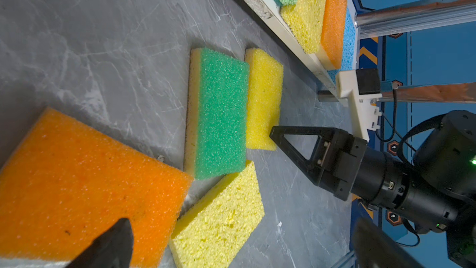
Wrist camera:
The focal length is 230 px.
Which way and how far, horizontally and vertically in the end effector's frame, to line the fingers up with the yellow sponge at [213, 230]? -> Left: 2.9 cm, down: 12.1 cm.
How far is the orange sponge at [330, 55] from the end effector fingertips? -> 26.3 cm.
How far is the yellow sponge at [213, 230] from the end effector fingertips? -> 15.2 cm.
